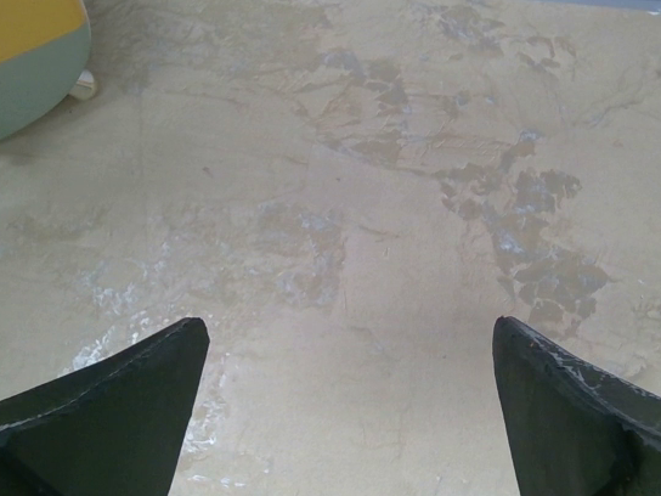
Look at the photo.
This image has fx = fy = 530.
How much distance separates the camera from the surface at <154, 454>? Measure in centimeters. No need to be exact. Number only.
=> 12
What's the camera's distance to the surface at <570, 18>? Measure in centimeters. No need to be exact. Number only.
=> 48
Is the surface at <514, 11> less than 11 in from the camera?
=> No.
